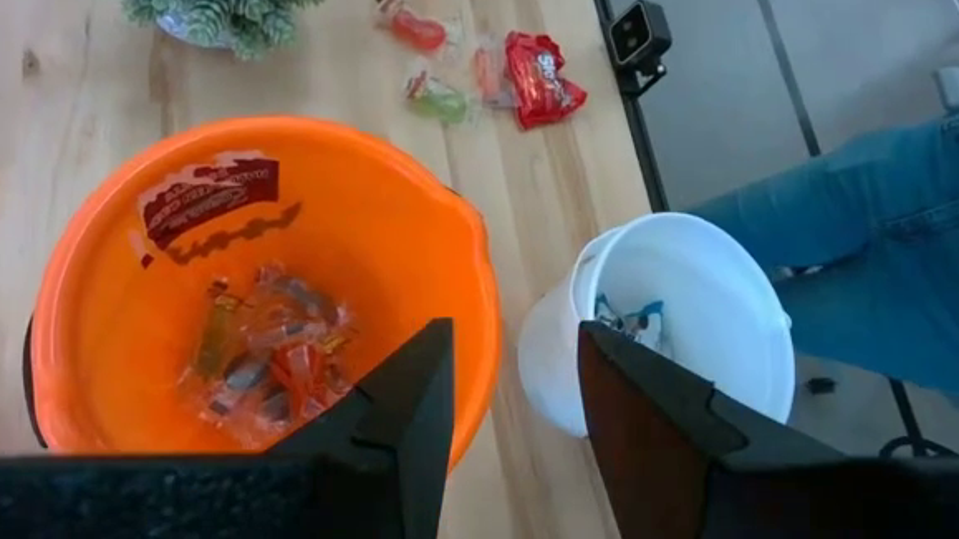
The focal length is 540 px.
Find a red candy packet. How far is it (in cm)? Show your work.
Location: (552, 97)
Edge pixels: (535, 35), (555, 122)
Size in the image = sqrt((555 - 535)**2 + (122 - 35)**2) = 89 px
True size ~ 7.7 cm
Depth = focal length * true size / size in the image = 540 * 7.7 / 89 = 46.7 cm
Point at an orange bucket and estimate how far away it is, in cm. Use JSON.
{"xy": [335, 208], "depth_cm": 27.4}
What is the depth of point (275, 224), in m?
0.285
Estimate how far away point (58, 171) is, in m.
0.303
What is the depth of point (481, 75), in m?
0.437
